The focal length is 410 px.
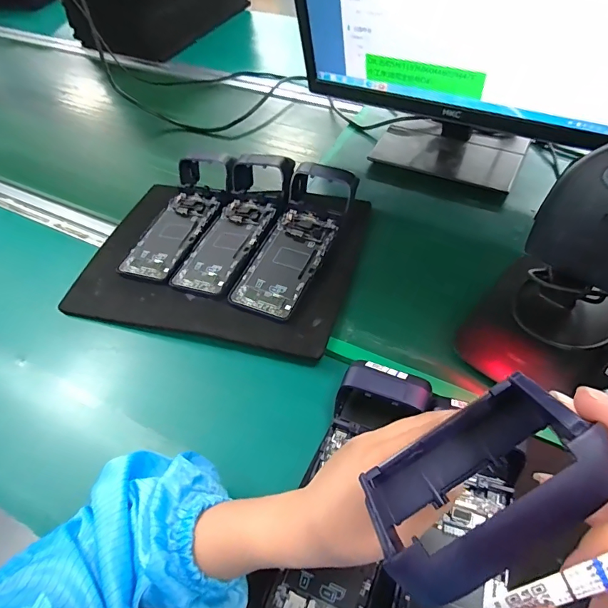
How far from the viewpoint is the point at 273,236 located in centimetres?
51.9

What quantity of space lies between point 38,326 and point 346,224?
1.05 meters

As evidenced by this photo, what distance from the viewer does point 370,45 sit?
1.765ft

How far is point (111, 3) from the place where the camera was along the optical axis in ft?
2.91

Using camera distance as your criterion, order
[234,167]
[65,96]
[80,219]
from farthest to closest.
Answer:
[65,96] → [80,219] → [234,167]

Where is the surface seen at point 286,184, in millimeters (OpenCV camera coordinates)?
(-21, -155, 544)

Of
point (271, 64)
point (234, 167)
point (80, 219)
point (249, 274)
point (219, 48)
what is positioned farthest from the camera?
point (271, 64)

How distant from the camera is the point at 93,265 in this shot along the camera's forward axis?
56.1 cm

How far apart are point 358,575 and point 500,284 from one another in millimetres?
307

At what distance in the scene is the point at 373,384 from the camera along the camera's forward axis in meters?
0.37

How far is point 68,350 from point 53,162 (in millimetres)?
665

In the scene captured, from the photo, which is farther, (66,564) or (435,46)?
(435,46)

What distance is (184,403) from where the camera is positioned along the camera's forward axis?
1.40 m

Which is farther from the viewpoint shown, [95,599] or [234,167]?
[234,167]

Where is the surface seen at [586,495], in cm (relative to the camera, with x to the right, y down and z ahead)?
(8.3, 5.6, 11.3)

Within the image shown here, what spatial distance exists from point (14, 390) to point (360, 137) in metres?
1.12

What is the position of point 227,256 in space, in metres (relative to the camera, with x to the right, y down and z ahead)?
(-0.092, -0.056, 0.507)

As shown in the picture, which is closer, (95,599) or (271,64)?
(95,599)

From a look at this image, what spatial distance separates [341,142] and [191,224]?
27.8 centimetres

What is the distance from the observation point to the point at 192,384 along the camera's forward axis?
4.693 ft

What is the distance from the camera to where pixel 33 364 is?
3.896 ft

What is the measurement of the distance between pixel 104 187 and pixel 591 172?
1696mm

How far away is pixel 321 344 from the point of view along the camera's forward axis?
43.9 centimetres
